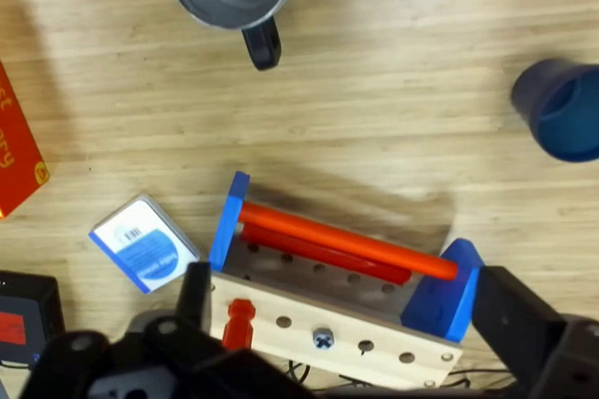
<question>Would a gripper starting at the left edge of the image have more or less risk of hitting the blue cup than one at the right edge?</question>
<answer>Less</answer>
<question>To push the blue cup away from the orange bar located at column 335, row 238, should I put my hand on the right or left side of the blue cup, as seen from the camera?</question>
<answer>Left</answer>
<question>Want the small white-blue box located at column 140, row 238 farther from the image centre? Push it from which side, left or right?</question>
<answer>Right</answer>
